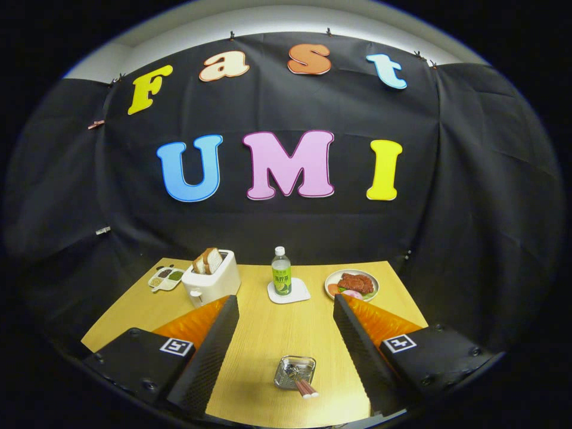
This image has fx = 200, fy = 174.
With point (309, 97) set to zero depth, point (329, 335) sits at -19.4 centimeters.
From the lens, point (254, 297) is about 62.3 centimeters away.
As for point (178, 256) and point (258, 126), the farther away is point (178, 256).
